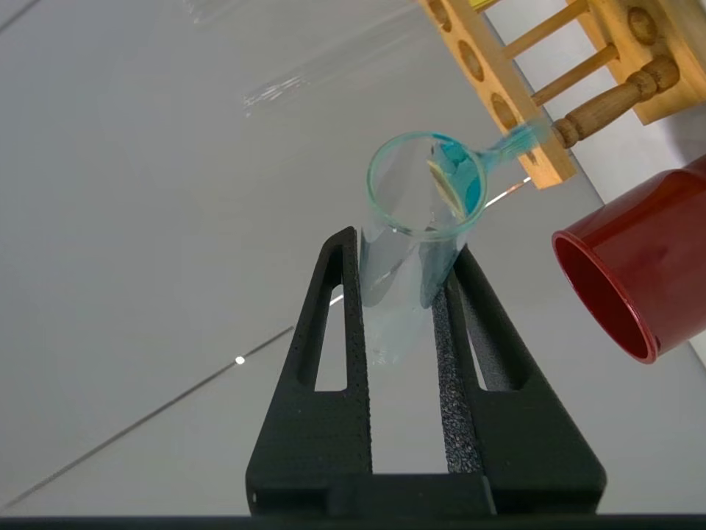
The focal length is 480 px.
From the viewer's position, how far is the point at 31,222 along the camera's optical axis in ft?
1.523

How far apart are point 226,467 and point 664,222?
44.3cm

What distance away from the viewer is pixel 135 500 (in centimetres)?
49.5

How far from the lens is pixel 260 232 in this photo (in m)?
0.454

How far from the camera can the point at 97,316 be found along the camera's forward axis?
1.552 feet

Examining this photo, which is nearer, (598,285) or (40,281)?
(598,285)

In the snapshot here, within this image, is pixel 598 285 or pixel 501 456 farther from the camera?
pixel 598 285

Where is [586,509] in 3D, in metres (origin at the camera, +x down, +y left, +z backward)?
(0.034, -0.033, -0.066)

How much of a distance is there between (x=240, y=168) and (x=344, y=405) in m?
0.398

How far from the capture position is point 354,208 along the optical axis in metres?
0.445

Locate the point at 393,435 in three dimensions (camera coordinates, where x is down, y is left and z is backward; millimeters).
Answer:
(168, -40, -469)

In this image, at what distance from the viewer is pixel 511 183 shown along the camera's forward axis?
430mm

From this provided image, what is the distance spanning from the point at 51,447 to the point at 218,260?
0.270m

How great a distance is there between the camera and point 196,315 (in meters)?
0.468

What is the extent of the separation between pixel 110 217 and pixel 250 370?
20.2 centimetres

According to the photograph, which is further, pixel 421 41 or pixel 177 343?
pixel 177 343

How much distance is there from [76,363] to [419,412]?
0.348m

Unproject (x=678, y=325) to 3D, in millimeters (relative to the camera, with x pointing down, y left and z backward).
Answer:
(28, -152, -220)

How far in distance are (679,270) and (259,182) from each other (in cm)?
34.2

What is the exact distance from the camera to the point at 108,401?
0.483 meters

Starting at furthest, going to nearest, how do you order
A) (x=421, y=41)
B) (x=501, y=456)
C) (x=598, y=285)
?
(x=421, y=41), (x=598, y=285), (x=501, y=456)

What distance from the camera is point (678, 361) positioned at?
17.05 inches

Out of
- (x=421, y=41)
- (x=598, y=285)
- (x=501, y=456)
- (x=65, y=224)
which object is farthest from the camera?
(x=65, y=224)
